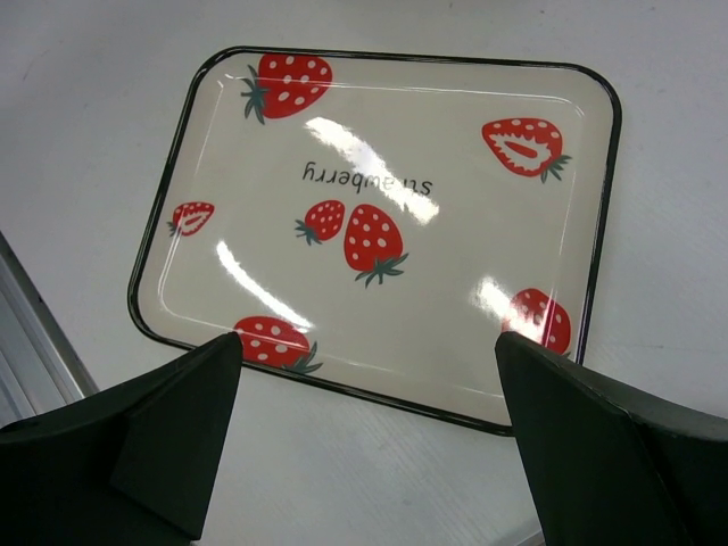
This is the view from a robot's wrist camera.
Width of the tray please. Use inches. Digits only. 14.3
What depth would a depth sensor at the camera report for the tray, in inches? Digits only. 13.7
